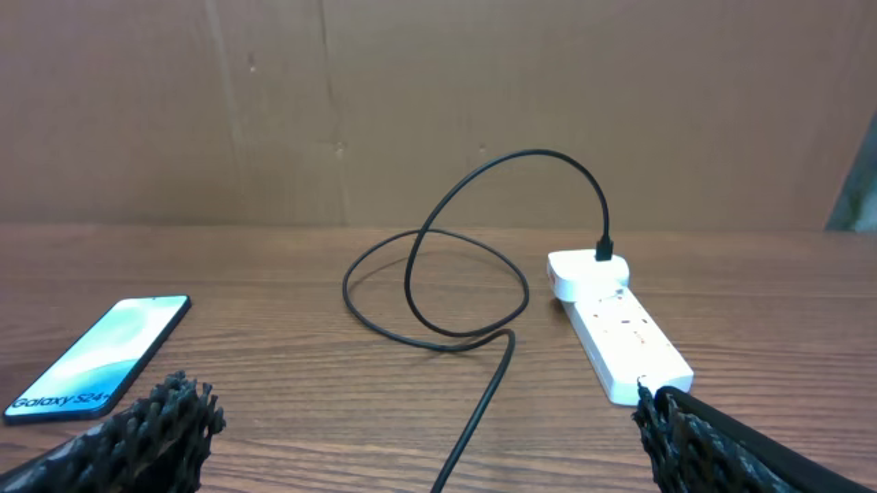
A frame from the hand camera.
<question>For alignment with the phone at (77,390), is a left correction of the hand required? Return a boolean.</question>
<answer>True</answer>
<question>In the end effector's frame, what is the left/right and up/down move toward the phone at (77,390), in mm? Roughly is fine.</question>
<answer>Left: 281 mm and down: 177 mm</answer>
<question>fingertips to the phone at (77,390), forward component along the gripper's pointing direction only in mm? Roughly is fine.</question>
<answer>193 mm</answer>
